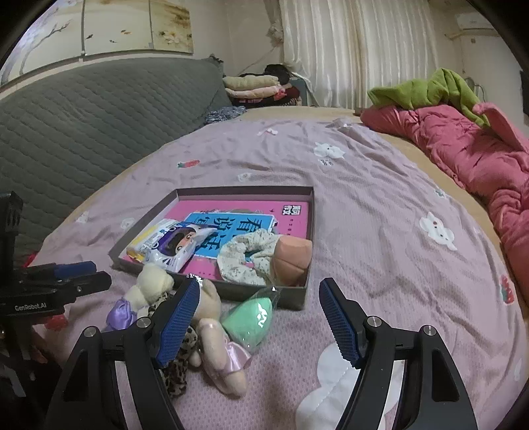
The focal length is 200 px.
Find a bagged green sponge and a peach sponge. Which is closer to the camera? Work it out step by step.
Bagged green sponge: pixel (250, 319), depth: about 16.5 cm
Peach sponge: pixel (293, 258), depth: about 19.7 cm
Compare the depths: 16.5 < 19.7
Answer: bagged green sponge
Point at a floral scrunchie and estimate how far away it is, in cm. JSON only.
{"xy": [245, 261], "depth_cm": 25.1}
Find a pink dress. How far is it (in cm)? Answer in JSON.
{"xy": [237, 357], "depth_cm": 13.8}
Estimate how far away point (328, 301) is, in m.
0.097
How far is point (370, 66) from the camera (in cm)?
171.6
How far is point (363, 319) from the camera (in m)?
0.074
